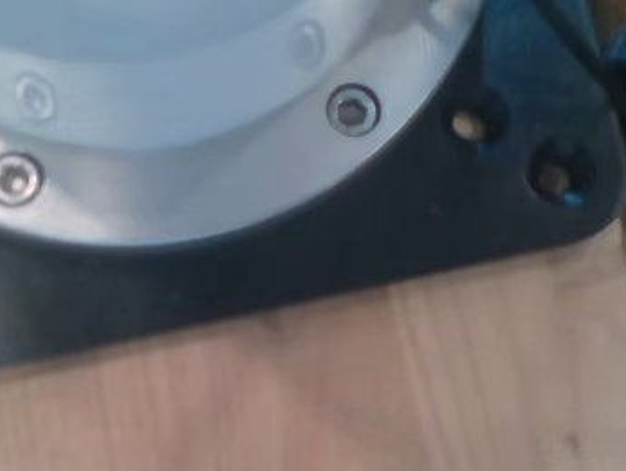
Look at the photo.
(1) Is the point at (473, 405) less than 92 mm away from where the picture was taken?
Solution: No
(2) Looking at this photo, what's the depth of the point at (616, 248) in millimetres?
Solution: 191 mm
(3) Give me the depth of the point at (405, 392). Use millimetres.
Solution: 185 mm
